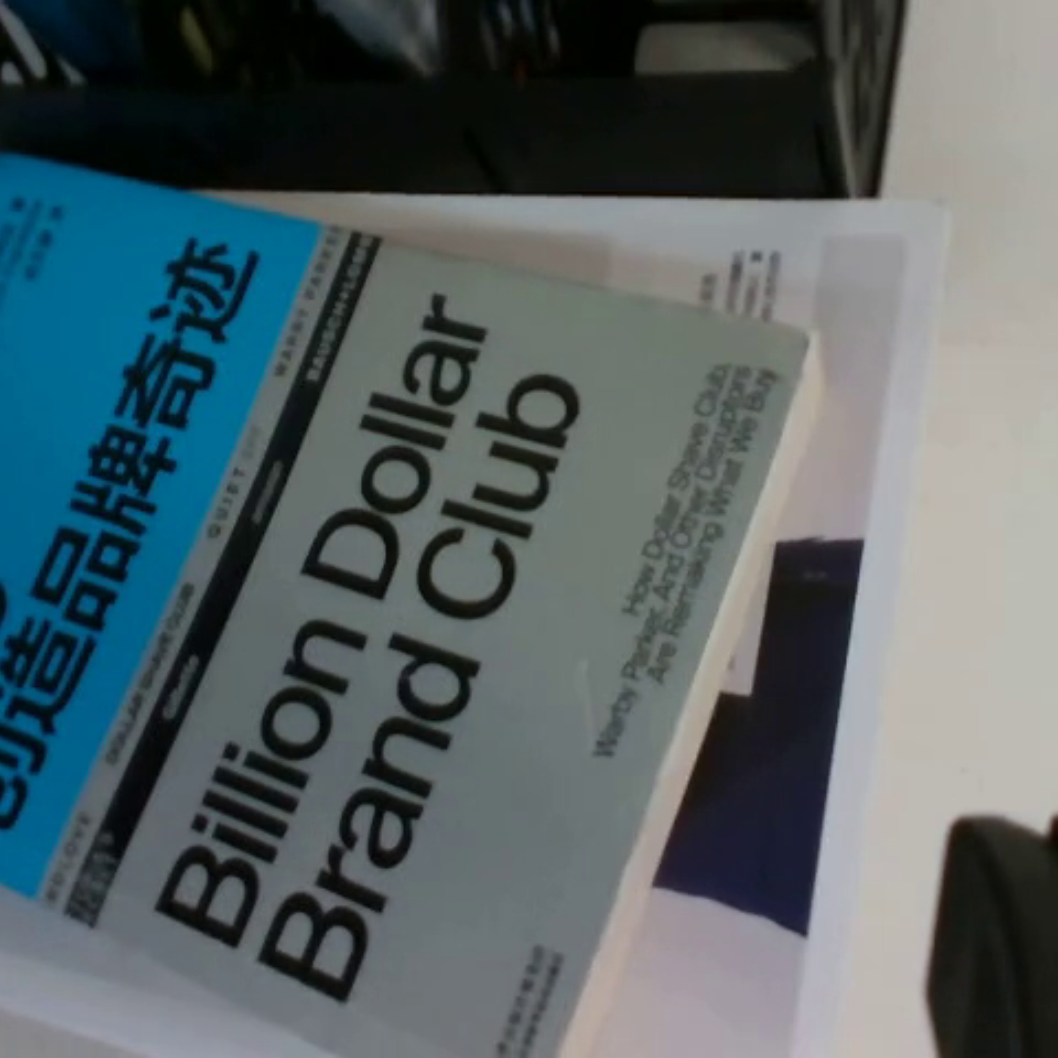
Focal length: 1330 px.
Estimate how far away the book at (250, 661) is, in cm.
30.2
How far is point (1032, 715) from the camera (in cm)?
31.2
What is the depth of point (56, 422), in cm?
33.4
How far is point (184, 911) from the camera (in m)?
0.289
